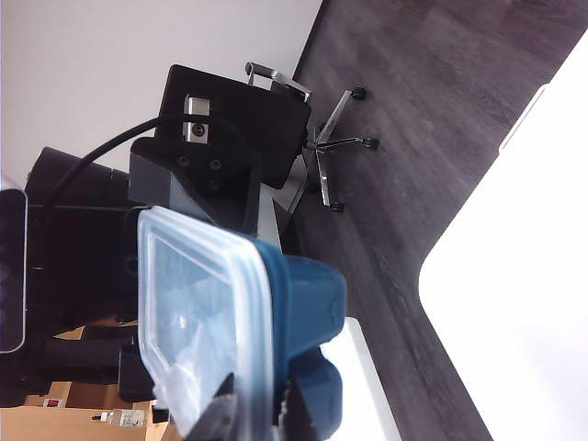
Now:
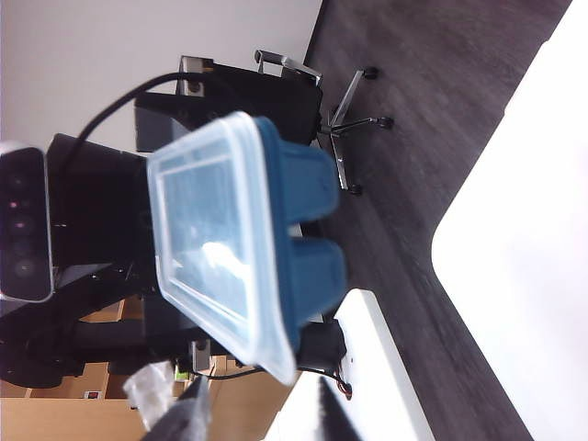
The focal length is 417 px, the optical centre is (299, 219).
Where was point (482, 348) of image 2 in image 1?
[468, 386]
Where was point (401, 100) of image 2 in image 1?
[387, 122]
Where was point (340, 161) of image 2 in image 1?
[324, 179]
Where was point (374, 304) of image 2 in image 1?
[358, 333]
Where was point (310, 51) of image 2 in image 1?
[300, 66]
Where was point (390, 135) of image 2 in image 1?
[375, 156]
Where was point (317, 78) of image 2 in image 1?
[306, 95]
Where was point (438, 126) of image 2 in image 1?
[423, 151]
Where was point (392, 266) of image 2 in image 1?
[370, 286]
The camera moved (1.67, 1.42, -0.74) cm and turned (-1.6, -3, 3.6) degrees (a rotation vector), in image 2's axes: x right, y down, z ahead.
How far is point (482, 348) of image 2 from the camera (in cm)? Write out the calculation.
Same point in image 1: (468, 386)
Lens distortion: small
With the camera's turn undone = (468, 386) rotated by (1.6, 3, -3.6) degrees = (502, 365)
Shift in x = 502 − 482 = 20 px
Pixels from centre = 502 − 299 = 203 px
Depth = (focal length × move right − pixels from centre × move ahead) / shift = (417 × 1.67 − 203 × (-0.74)) / 20 = (696.39 − (-150.22)) / 20 = 846.61 / 20 = 42.3 cm
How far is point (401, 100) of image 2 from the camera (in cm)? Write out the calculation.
Same point in image 1: (387, 122)
Lens distortion: small
With the camera's turn undone = (387, 122) rotated by (1.6, 3, -3.6) degrees = (404, 102)
Shift in x = 404 − 401 = 3 px, too small to triangulate
Depth ≈ 197.0 cm
